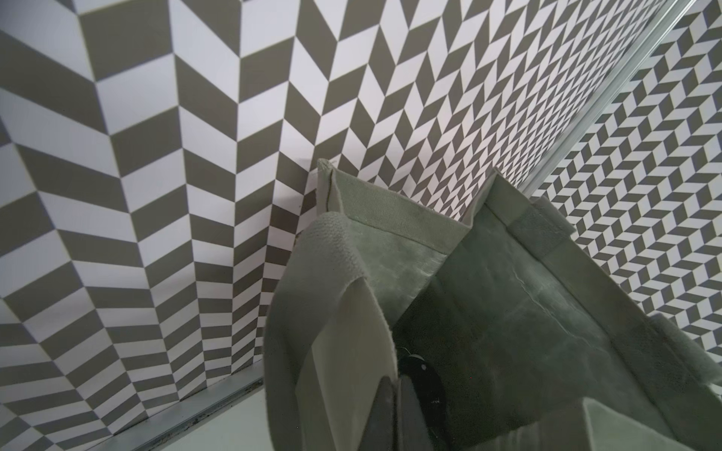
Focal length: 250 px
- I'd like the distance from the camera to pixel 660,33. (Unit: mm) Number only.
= 460
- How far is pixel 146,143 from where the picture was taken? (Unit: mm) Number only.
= 118
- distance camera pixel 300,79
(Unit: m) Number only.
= 0.145
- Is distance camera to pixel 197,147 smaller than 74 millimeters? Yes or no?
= no
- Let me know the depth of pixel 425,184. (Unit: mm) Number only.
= 321
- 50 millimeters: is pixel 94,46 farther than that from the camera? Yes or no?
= yes
